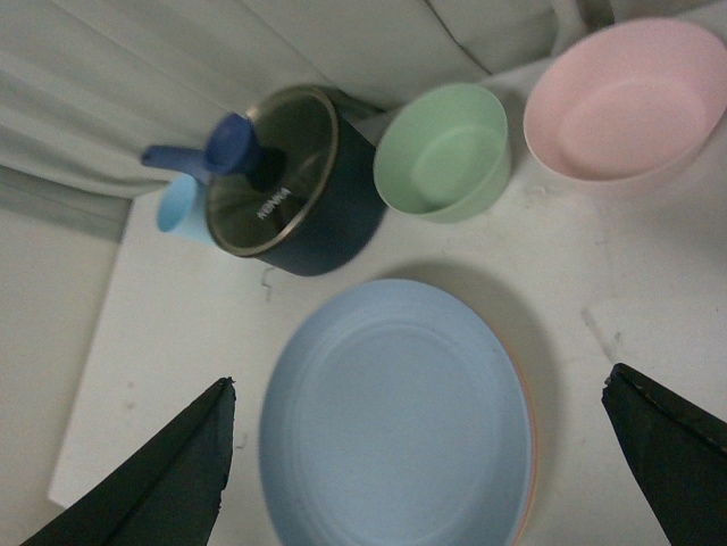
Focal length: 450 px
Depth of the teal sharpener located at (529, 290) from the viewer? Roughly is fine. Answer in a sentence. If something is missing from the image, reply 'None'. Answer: None
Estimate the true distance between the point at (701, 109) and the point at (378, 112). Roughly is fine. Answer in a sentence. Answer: In the real scene, the point at (701, 109) and the point at (378, 112) are separated by 26 cm, point to point.
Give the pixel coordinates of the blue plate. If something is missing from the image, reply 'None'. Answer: (398, 422)
